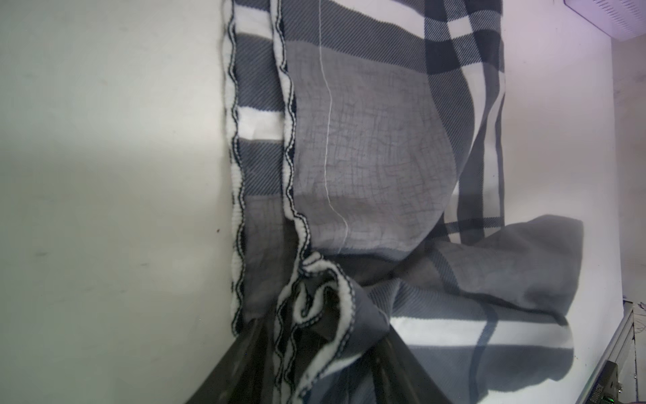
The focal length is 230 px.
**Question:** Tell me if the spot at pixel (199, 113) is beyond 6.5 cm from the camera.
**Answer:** yes

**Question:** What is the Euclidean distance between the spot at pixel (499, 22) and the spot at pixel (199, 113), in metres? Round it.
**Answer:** about 0.21 m

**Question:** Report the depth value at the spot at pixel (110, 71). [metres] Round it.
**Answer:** about 0.07 m

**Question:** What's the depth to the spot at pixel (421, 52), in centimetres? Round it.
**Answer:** about 14 cm

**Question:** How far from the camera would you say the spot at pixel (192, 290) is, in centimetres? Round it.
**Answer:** about 9 cm

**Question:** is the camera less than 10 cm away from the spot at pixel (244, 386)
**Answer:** yes

